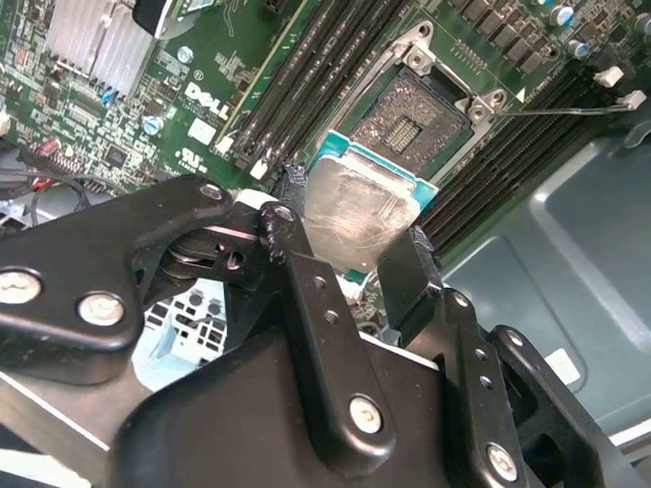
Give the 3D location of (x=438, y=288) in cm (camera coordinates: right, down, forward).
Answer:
(3.5, 1.4, 12.3)

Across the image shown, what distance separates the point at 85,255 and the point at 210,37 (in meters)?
0.177

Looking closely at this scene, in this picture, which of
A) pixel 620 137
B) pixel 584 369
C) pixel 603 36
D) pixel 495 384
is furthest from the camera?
pixel 620 137

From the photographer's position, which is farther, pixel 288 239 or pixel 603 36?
pixel 603 36

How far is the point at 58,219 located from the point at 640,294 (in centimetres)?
21.3

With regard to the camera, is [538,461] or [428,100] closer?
[538,461]

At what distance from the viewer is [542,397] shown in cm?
9.6

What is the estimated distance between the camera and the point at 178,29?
0.542 ft

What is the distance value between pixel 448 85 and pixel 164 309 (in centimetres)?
24.8

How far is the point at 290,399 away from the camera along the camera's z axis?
0.215 feet

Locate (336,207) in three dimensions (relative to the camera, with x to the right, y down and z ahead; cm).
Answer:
(0.5, -1.2, 14.4)

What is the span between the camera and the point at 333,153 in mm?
135

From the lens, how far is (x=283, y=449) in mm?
58

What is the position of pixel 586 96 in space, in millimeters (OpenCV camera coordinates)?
(142, -79, 216)

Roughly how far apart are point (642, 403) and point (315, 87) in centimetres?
20.1

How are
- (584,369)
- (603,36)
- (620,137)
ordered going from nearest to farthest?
1. (584,369)
2. (603,36)
3. (620,137)

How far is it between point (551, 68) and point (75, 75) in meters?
0.256

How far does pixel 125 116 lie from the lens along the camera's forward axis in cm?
23.0

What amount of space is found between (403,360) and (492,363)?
0.022m

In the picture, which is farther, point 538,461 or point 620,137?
point 620,137

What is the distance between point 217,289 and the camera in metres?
0.321

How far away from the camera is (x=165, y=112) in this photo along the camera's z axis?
0.751ft

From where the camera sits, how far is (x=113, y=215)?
0.261 ft
